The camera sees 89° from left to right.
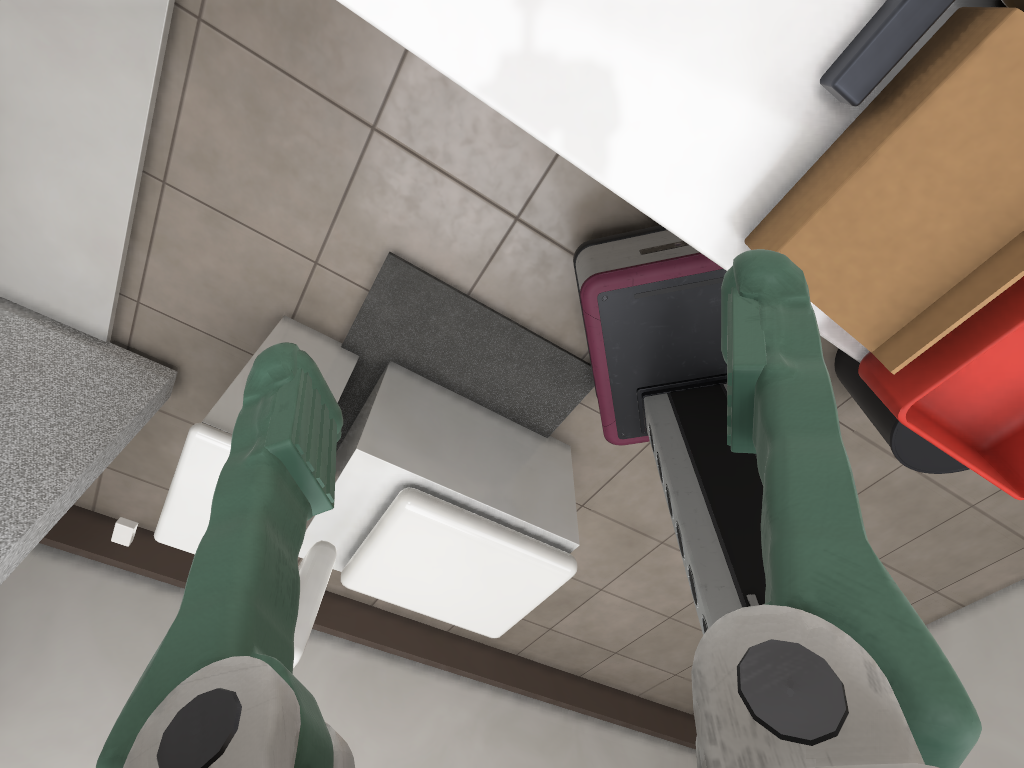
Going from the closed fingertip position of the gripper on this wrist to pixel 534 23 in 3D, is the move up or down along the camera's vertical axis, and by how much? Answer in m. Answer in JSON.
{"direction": "up", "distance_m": 0.132}

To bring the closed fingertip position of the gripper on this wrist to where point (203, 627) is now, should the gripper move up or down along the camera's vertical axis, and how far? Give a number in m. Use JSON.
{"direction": "down", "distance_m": 0.044}

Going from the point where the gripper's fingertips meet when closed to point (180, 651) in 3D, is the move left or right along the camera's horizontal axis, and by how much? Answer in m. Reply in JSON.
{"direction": "left", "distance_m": 0.046}

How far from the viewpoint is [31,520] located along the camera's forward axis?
3.160 ft

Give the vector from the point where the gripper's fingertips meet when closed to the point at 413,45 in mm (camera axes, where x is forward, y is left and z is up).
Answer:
(76, 40, 127)

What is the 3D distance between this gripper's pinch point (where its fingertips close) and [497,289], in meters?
1.10

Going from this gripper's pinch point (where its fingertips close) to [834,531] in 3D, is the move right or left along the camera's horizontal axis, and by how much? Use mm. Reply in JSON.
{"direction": "right", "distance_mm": 39}

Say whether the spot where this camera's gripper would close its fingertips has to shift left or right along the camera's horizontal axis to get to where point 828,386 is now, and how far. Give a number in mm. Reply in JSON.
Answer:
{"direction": "right", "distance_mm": 51}

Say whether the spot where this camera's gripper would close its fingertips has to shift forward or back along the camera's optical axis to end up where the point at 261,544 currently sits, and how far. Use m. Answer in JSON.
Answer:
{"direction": "back", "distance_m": 0.047}

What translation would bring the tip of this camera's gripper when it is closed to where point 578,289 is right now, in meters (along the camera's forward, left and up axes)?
(0.985, -0.142, 0.192)

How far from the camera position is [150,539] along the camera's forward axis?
5.783ft

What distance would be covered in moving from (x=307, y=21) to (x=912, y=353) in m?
1.08

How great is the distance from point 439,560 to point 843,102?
1.13 metres

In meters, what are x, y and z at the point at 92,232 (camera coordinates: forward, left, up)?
(1.135, 0.908, 0.328)

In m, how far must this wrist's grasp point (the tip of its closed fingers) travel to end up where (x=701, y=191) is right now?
0.16

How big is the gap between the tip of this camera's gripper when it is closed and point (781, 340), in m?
0.06

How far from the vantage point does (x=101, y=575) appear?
65.75 inches

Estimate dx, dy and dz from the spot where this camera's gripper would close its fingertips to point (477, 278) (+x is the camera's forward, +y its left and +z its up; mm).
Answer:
(1067, 80, 232)

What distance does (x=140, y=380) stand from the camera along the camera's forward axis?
50.39 inches

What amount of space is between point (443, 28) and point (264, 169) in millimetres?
1032
